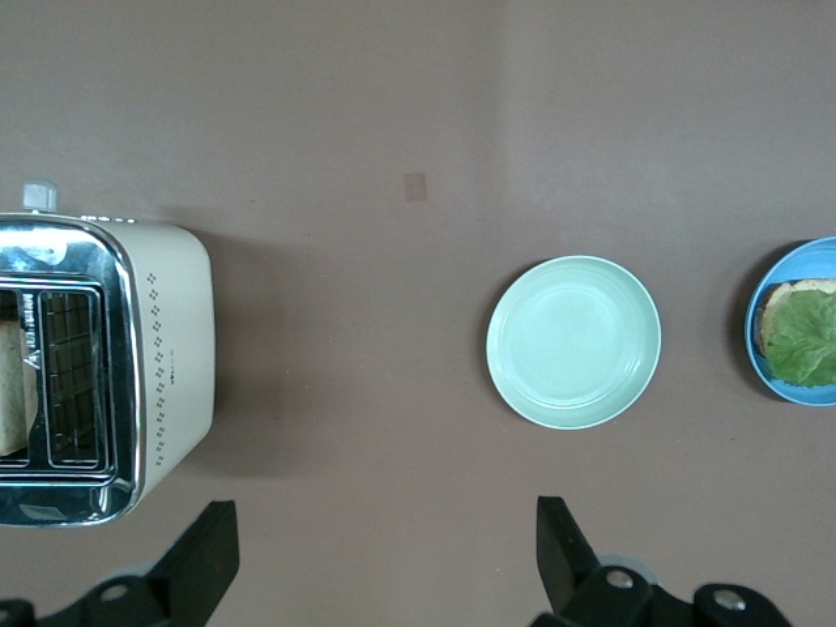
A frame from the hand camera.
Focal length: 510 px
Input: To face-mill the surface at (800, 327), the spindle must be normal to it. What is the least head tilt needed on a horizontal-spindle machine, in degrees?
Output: 74
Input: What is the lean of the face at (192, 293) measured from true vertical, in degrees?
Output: 1
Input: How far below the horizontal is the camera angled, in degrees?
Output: 82
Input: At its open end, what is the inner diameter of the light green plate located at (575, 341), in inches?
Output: 7
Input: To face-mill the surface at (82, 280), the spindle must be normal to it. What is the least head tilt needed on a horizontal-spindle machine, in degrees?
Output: 86
